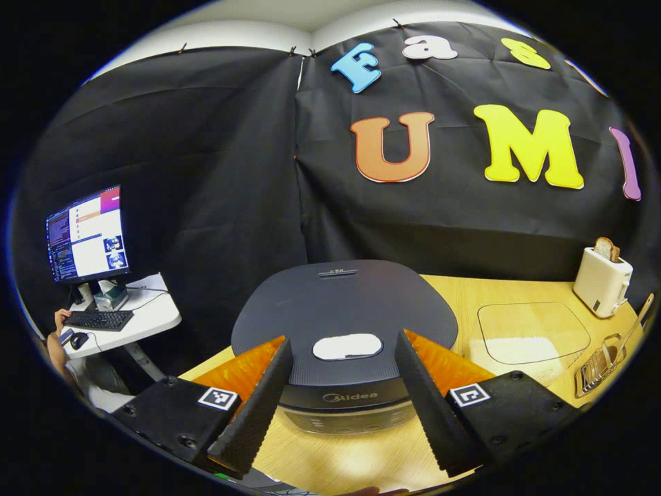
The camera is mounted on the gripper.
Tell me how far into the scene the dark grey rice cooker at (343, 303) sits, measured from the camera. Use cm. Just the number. 20.7
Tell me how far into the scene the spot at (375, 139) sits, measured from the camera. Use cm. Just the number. 65.2
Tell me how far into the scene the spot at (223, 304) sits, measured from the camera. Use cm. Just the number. 80.9
